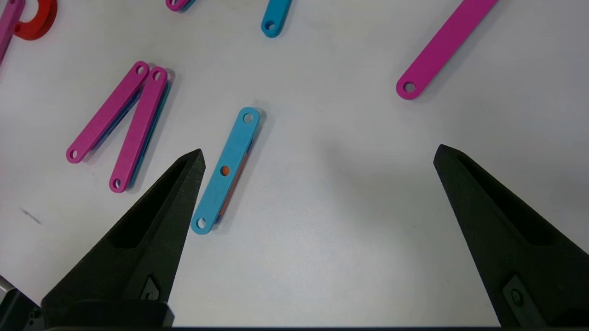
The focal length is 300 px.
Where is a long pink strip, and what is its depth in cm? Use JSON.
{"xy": [117, 101], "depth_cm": 29.7}
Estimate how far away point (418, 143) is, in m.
0.23
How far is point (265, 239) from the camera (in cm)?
25.6
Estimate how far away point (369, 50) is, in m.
0.25
